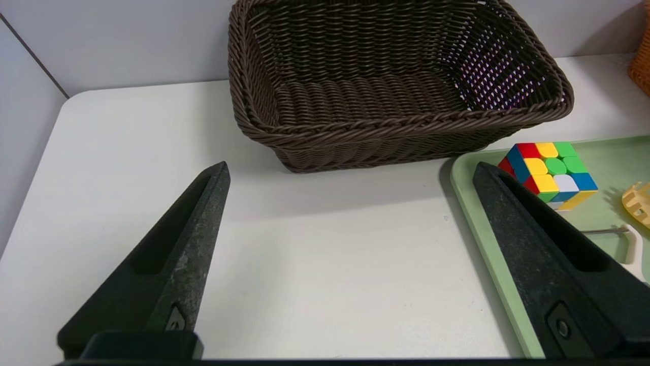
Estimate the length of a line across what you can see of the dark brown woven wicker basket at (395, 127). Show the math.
Physical size ≈ 29.8 cm
Edge pixels: (230, 86), (571, 86)
Apparent size = 571 - 230 = 341 px
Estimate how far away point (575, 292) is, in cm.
7.2
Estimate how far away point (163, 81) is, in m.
0.42
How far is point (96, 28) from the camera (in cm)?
35.1
